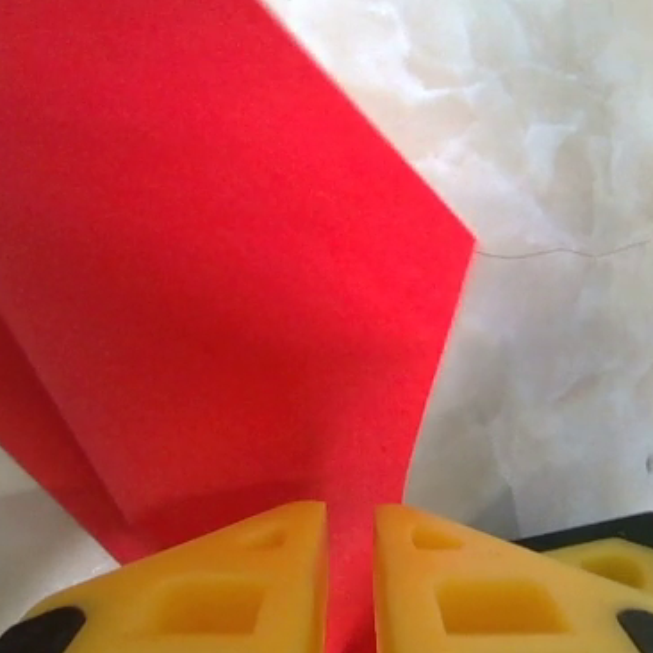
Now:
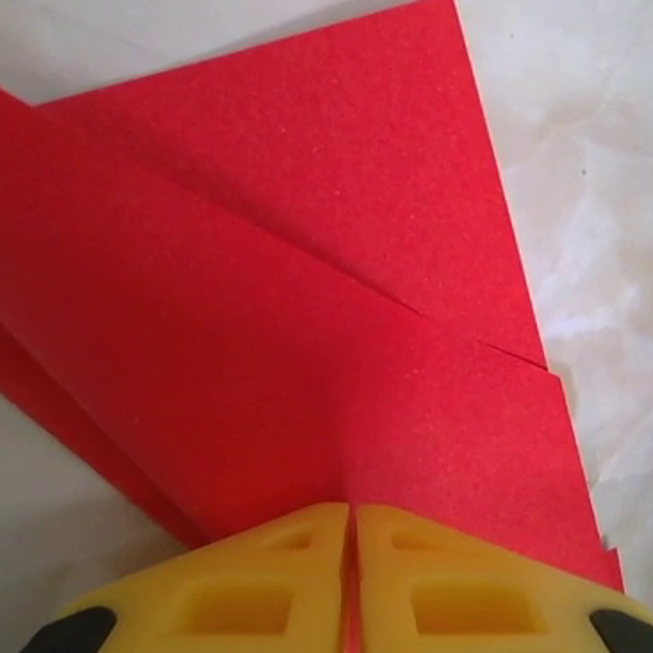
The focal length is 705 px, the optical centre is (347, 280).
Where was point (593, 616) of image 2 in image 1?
on the gripper
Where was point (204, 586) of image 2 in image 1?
on the gripper
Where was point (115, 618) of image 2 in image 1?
on the gripper
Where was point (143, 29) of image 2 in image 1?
out of view
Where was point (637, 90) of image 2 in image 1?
out of view
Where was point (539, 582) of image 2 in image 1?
on the gripper
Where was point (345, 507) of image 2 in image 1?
on the gripper
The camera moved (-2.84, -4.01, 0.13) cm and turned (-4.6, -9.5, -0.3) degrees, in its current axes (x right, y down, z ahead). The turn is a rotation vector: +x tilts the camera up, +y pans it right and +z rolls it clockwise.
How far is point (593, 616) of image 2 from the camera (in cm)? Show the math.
Match in image 1: it moves with the camera, so can't triangulate
Depth ≈ 6.3 cm
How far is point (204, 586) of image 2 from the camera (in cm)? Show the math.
Match in image 1: it moves with the camera, so can't triangulate
Depth ≈ 7.1 cm
